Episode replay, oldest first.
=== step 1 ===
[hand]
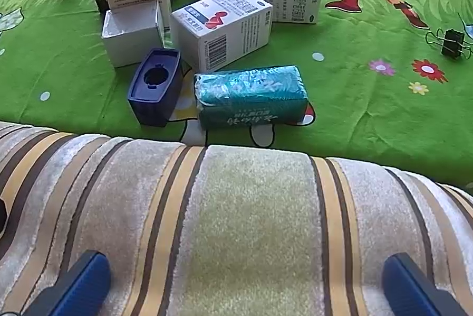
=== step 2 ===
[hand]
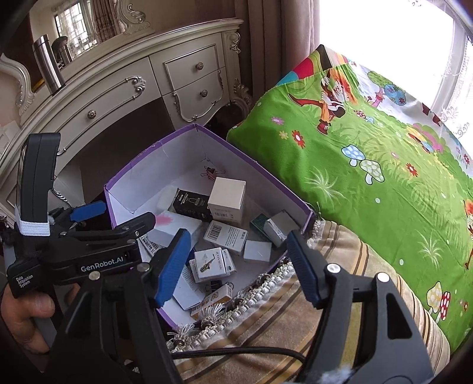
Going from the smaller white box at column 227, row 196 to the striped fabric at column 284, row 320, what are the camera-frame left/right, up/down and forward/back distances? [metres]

right by 0.053, then down by 0.086, then back by 0.168

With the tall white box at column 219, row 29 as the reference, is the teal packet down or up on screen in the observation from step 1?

down

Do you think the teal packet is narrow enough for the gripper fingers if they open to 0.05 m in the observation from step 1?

yes

